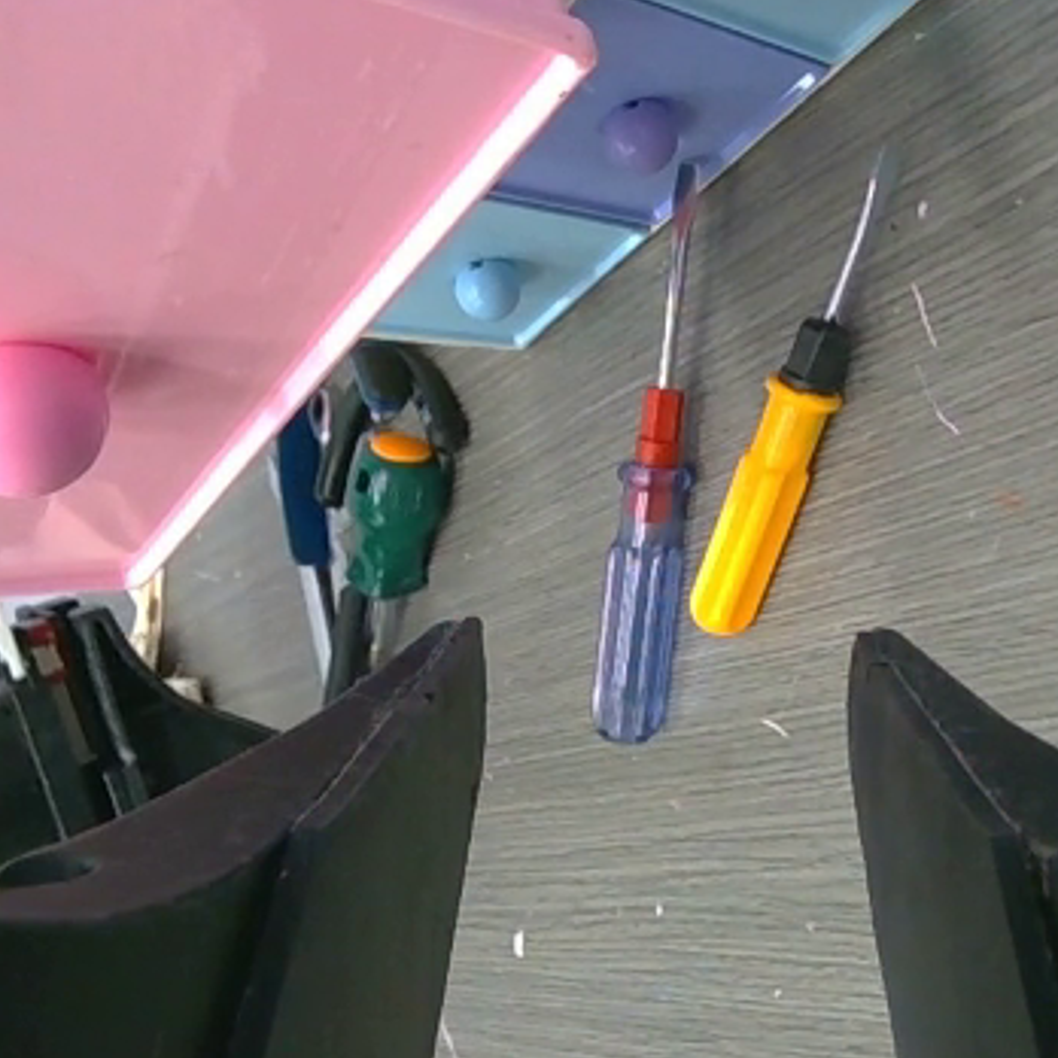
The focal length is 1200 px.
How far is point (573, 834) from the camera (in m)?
0.385
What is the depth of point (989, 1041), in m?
0.080
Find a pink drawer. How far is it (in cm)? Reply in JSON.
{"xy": [65, 110], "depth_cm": 10.1}
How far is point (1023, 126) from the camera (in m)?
0.260
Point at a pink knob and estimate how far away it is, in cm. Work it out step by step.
Pixel: (16, 414)
Endpoints: (15, 345), (15, 497)
Span in pixels = 497 - 345 = 152 px
Actual span ≈ 1.7 cm
Distance from the camera = focal length * actual span / span in pixels = 1200 * 1.7 / 152 = 13.4 cm
